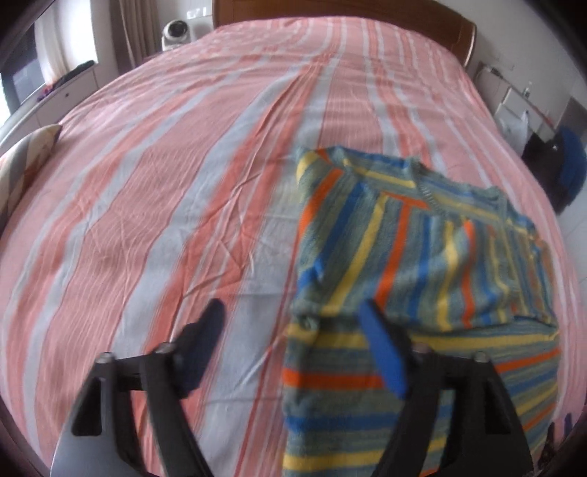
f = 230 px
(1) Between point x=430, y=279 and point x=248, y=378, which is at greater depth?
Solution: Point x=430, y=279 is further away.
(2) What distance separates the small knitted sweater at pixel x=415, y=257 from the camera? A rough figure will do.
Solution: It's about 16 centimeters away.
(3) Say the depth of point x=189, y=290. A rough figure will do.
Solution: 14 centimeters, roughly.
